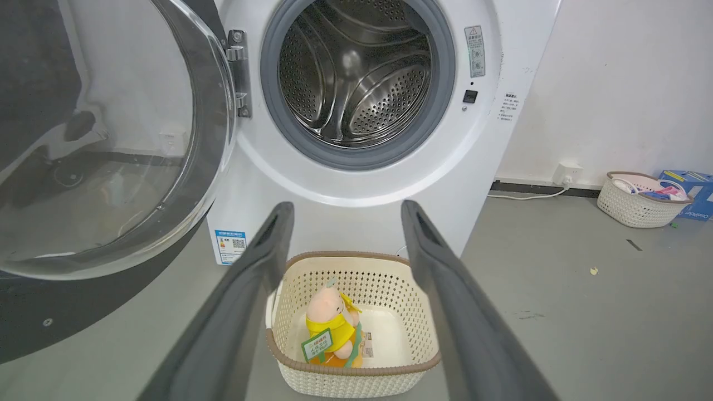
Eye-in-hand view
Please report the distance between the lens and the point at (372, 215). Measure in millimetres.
Approximately 599 mm.
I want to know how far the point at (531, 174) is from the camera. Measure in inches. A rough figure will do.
Approximately 46 in.
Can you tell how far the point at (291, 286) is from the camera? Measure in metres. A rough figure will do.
Approximately 0.56 m.
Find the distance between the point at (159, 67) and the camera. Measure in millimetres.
Approximately 288 mm.
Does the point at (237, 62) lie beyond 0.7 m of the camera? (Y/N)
N.
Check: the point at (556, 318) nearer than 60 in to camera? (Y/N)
Y.
